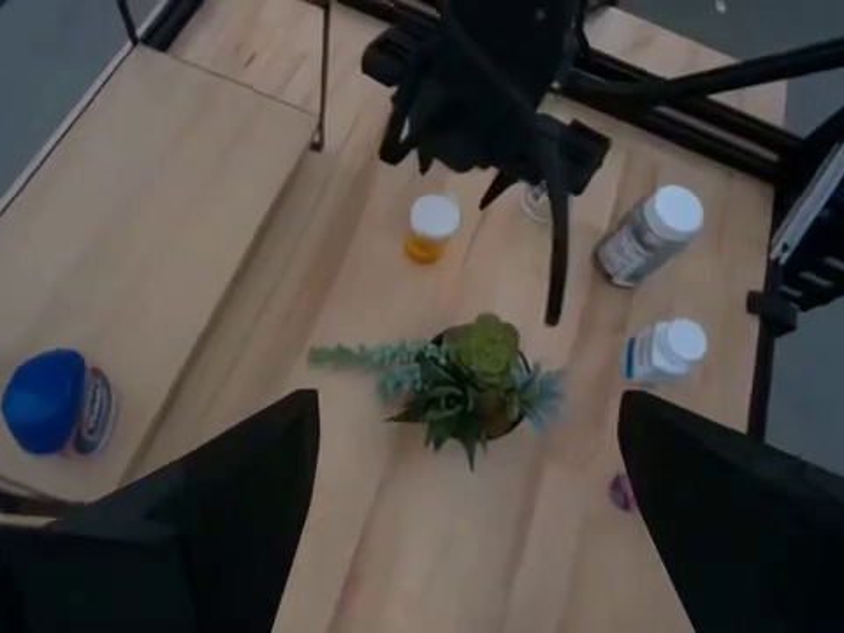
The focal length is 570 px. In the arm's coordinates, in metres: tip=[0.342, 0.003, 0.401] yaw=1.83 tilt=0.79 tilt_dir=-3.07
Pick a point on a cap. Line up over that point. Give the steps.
Cap: at (435, 211)
Spot straight below the gripper: (349, 544)
Offset right in the image ≈ 0.060 m
Offset up in the image ≈ 0.285 m
Image right, in the arm's axes = (cos(yaw), sin(yaw)) = (cos(1.83), sin(1.83)) = (-0.256, 0.967)
Image up, in the arm's axes = (-sin(yaw), cos(yaw)) = (-0.967, -0.256)
Move = offset right * image right + offset up * image up = 0.060 * (-0.256, 0.967) + 0.285 * (-0.967, -0.256) = (-0.291, -0.015) m
Goal = tip + move = (0.342, 0.003) + (-0.291, -0.015) = (0.051, -0.012) m
Distance to move = sqrt((-0.291)^2 + (-0.015)^2) = 0.291 m
Lined up to begin with (within 0.02 m)? 0.291 >= 0.02, so no
